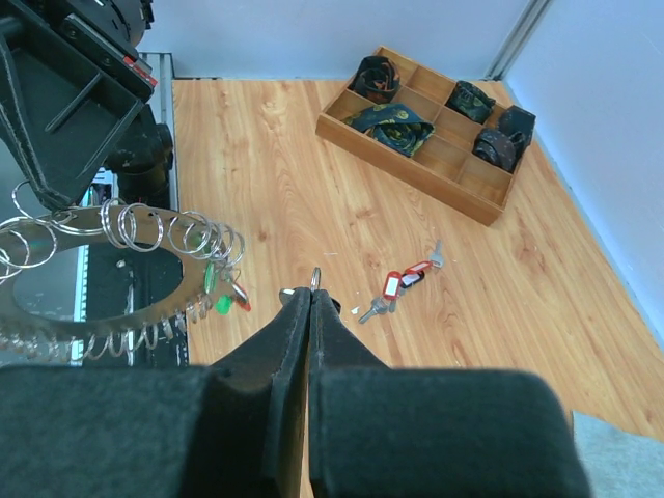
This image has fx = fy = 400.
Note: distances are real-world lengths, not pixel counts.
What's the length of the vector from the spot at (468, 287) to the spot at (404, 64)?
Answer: 475 mm
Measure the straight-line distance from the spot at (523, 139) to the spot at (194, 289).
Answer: 677 mm
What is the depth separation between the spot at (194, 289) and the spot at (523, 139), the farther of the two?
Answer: 494 mm
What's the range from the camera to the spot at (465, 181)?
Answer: 728 mm
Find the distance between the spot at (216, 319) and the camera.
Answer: 528 mm
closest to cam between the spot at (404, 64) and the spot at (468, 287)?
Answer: the spot at (468, 287)
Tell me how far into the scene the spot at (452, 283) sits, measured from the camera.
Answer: 623 mm
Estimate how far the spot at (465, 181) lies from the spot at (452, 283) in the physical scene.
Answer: 212 mm
